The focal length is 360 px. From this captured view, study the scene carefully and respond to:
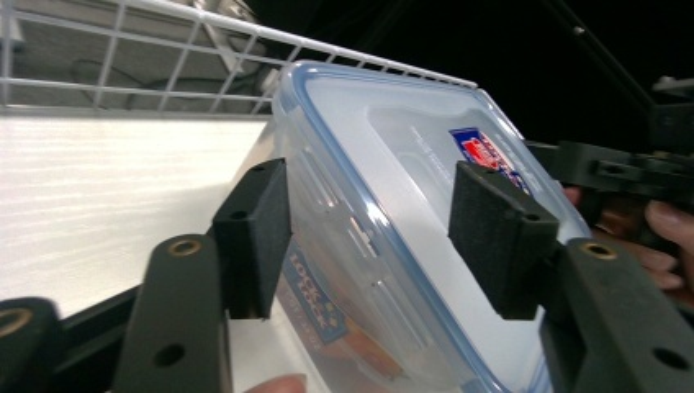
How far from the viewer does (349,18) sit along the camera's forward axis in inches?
58.42

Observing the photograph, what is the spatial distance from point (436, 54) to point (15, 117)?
1341mm

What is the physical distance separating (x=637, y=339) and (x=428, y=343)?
44 mm

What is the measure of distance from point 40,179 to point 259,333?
0.296 feet

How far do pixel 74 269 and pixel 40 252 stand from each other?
0.033 feet

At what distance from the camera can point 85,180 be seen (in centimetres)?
12.4

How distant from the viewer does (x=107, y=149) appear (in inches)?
5.32

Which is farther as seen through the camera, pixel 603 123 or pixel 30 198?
pixel 603 123

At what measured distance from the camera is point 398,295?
86 mm

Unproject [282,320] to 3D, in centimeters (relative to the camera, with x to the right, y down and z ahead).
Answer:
(-2.6, 4.9, 14.1)

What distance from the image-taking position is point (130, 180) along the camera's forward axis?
0.439 feet

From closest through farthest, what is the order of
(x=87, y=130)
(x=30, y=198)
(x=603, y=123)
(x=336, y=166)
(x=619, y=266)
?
(x=619, y=266)
(x=336, y=166)
(x=30, y=198)
(x=87, y=130)
(x=603, y=123)

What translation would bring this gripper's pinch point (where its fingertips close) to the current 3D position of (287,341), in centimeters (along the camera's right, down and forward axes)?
(-3.3, 4.8, 2.4)

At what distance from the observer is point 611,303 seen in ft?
0.181

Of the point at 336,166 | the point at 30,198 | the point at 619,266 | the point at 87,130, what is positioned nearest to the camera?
the point at 619,266

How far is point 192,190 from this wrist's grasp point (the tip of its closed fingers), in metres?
0.082

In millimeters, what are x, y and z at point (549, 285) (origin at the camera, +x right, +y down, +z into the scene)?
(42, 18, 73)

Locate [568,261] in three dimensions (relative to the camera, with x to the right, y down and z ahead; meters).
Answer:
(0.042, 0.012, 0.067)

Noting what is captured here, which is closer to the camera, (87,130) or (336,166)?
(336,166)

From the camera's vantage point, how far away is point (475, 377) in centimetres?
7.9

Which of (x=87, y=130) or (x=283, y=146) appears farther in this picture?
(x=87, y=130)

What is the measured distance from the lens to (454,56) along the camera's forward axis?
4.094 ft

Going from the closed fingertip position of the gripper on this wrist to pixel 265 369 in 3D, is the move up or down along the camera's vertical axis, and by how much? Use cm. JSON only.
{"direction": "down", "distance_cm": 5.6}

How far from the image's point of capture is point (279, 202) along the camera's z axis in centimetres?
9.3

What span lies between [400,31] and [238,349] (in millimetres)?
1435

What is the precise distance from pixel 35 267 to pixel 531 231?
0.133 meters

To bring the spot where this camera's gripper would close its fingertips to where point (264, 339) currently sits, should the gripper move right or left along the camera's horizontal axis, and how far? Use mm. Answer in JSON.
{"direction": "left", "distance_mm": 40}
